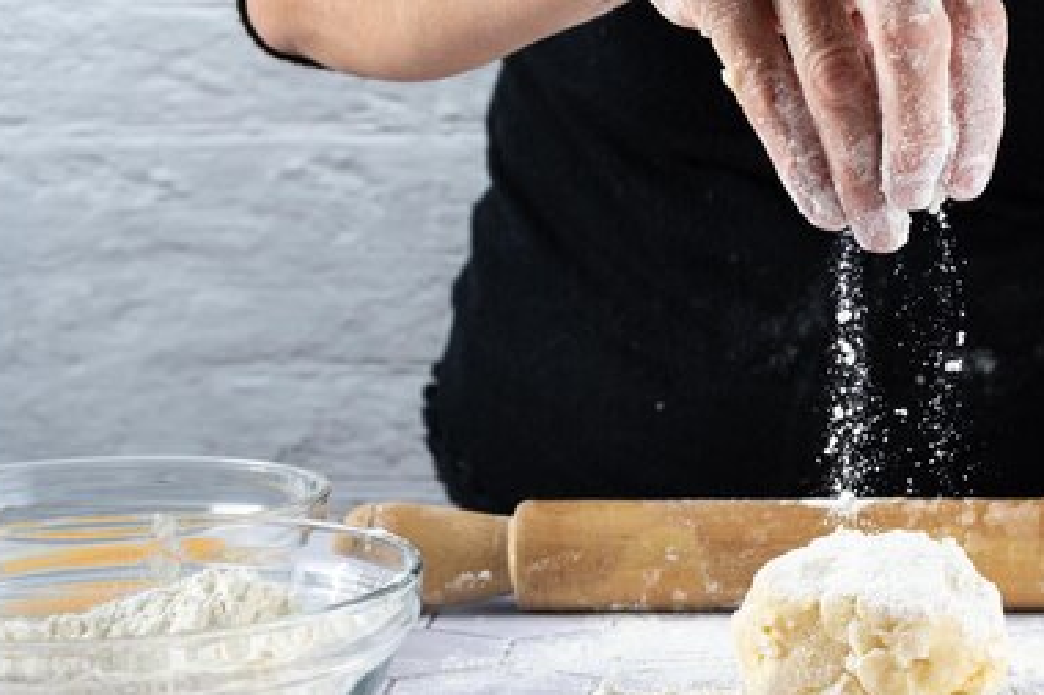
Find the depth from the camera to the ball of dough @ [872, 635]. Approximately 78.1 centimetres
